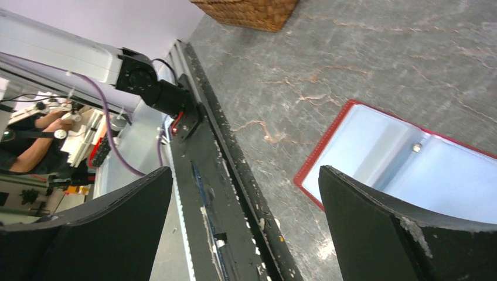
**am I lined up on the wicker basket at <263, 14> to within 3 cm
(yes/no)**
No.

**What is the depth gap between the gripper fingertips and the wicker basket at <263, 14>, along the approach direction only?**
Around 28.7 cm.

